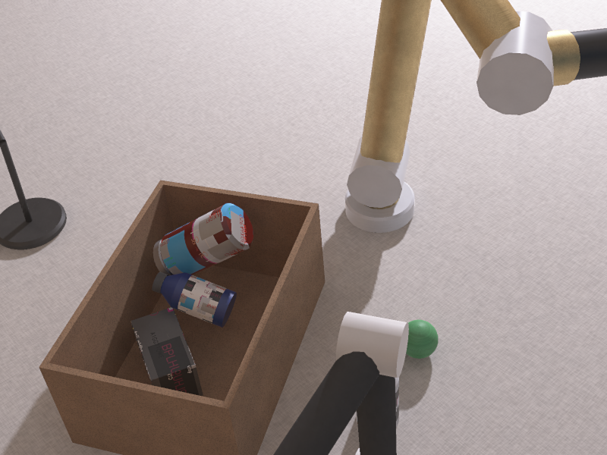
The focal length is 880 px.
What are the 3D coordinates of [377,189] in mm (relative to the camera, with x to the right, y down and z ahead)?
(122, -63, 1442)

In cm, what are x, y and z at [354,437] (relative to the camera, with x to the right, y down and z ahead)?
(7.0, 28.9, 120.4)

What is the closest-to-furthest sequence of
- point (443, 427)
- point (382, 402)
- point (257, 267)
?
point (382, 402)
point (443, 427)
point (257, 267)

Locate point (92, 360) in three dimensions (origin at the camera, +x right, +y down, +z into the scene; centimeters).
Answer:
(-29.7, 18.7, 123.2)

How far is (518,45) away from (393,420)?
1.553 feet

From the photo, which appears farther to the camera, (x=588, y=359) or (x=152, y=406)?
(x=588, y=359)

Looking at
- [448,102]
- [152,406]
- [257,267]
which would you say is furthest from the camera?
[448,102]

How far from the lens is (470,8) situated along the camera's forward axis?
1105 mm

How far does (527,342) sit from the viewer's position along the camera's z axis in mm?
1304

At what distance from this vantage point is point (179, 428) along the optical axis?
111.6 centimetres

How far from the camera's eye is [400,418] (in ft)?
4.007

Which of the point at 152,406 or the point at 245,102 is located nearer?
the point at 152,406

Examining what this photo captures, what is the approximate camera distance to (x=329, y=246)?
1.484 m

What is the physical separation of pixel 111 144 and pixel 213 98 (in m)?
0.239

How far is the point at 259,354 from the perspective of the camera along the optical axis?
1134 millimetres

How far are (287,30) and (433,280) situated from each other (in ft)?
2.784

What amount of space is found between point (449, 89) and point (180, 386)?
0.889m

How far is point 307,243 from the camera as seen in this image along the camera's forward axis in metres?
1.283

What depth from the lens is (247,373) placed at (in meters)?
1.099

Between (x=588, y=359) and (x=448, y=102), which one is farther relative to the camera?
(x=448, y=102)

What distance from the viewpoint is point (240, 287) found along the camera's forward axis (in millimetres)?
1426

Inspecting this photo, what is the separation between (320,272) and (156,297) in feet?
0.877

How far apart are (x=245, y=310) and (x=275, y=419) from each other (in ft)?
0.698
